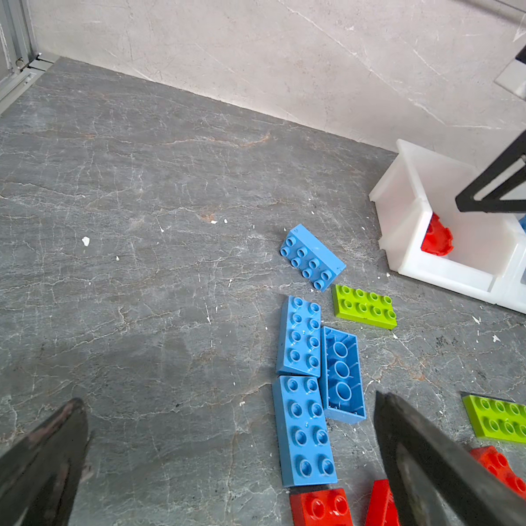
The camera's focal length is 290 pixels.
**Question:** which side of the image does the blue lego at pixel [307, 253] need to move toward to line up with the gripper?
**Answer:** left

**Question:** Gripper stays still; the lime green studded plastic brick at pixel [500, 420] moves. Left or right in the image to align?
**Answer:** left

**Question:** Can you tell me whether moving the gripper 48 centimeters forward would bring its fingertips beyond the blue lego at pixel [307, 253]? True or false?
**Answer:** true

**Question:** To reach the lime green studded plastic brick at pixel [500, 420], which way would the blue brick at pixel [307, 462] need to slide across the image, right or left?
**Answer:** right

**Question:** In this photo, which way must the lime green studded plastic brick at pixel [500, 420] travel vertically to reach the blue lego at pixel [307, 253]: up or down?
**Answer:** up

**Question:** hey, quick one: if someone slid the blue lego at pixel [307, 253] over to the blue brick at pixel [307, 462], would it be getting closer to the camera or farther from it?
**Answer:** closer

